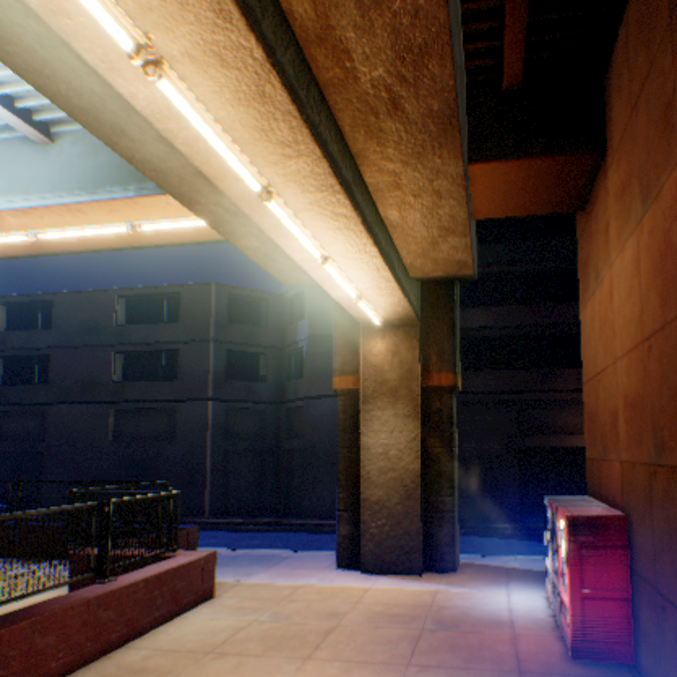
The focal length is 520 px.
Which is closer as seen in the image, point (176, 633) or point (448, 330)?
point (176, 633)

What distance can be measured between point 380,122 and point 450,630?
759 centimetres

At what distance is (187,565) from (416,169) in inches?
316

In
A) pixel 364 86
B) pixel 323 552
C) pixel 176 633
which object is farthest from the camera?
pixel 323 552

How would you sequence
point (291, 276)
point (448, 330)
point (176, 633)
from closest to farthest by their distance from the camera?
point (176, 633) < point (291, 276) < point (448, 330)

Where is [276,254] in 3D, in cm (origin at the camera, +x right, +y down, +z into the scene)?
(-112, -157, 1065)

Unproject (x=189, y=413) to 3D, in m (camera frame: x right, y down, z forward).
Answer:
(-7.33, 3.92, 27.04)

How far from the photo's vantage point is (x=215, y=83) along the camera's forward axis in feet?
16.5

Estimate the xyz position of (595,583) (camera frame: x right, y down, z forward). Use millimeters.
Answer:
(3672, 3510, 6677)

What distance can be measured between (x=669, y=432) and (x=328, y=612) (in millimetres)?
6873

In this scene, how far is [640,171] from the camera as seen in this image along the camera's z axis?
625 centimetres

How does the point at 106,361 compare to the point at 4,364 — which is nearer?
the point at 106,361

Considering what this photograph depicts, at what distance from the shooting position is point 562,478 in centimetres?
2415

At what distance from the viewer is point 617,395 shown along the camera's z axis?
7271 millimetres

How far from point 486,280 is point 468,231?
53.4 ft

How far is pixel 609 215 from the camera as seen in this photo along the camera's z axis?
7.86 metres

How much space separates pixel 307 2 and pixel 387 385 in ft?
29.7

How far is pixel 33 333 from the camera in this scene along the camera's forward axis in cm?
3069

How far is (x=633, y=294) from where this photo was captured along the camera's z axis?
21.2ft

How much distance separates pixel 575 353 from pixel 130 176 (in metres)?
19.4

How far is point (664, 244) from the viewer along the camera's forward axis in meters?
5.33

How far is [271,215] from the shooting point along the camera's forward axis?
7.52 metres

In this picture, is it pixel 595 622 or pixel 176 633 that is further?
pixel 176 633
